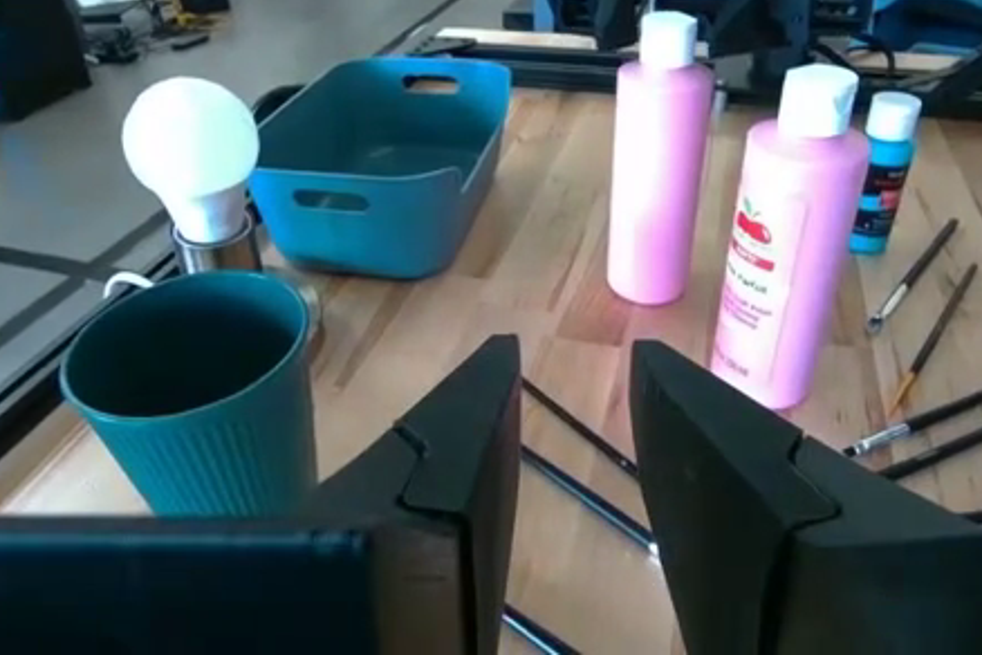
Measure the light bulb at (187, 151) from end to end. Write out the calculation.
Actual span: about 6.8 cm
Opposite edges: (174, 222), (202, 79)
Apparent span = sqrt((202 - 174)^2 + (222 - 79)^2) = 146 px
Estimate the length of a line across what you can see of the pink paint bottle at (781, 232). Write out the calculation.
Actual span: about 4.7 cm
Opposite edges: (734, 223), (846, 246)
Apparent span = sqrt((846 - 734)^2 + (246 - 223)^2) = 114 px
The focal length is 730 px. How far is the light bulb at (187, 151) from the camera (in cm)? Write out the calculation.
Distance from the camera = focal length * actual span / apparent span = 730 * 6.8 / 146 = 34.0 cm
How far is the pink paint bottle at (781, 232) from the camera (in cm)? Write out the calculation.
Distance from the camera = focal length * actual span / apparent span = 730 * 4.7 / 114 = 30.1 cm
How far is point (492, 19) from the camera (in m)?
3.884
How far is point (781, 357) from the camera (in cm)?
33.6
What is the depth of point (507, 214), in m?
0.527
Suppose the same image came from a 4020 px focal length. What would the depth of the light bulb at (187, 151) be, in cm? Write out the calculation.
Distance from the camera = focal length * actual span / apparent span = 4020 * 6.8 / 146 = 187.2 cm
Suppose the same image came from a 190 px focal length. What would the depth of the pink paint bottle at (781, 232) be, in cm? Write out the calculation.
Distance from the camera = focal length * actual span / apparent span = 190 * 4.7 / 114 = 7.8 cm
